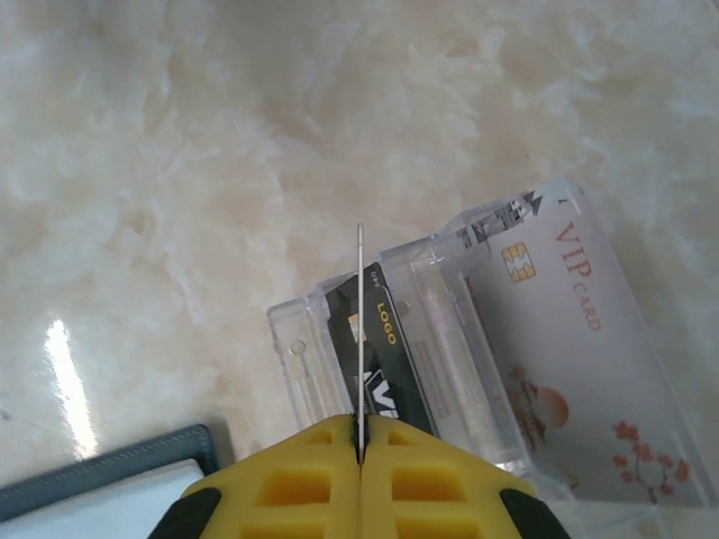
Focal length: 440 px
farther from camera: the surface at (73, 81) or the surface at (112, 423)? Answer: the surface at (73, 81)
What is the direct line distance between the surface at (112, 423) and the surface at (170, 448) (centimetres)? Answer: 3.4 centimetres
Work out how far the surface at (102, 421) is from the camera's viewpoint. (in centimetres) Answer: 21.0 centimetres
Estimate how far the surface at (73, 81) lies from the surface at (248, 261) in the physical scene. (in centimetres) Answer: 14.5 centimetres
